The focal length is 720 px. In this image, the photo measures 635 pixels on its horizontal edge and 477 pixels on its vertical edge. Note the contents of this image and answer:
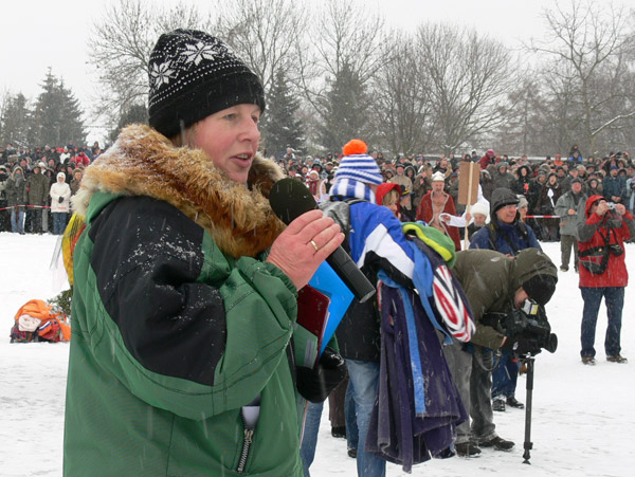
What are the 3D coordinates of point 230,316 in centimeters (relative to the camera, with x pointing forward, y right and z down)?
(139, -17, 15)

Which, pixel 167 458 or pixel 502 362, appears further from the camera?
pixel 502 362

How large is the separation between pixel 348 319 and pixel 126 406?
2.67 metres

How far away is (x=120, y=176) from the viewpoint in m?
1.53

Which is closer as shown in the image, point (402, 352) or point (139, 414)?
point (139, 414)

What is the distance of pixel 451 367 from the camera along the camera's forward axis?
18.2 ft

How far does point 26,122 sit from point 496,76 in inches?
1582

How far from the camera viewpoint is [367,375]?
4.08 m

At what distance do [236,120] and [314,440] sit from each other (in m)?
3.03

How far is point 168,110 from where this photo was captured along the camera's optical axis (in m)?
1.76

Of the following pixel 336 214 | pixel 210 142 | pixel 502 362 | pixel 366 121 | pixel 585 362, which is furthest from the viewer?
pixel 366 121

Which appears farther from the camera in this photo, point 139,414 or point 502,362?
point 502,362

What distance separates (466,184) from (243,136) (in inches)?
367

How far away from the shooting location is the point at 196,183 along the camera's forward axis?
5.15ft

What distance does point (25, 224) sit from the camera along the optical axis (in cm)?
2083

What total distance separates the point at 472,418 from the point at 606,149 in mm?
44798

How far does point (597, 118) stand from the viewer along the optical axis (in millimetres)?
41438

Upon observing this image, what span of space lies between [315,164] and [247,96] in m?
19.9

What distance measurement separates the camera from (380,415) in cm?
380

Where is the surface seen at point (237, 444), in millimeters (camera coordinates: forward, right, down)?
(1530, -170, 438)

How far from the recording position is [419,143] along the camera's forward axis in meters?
41.7

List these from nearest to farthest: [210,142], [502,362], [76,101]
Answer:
[210,142] < [502,362] < [76,101]

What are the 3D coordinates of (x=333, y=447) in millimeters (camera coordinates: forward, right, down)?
(5645, 128, 1640)
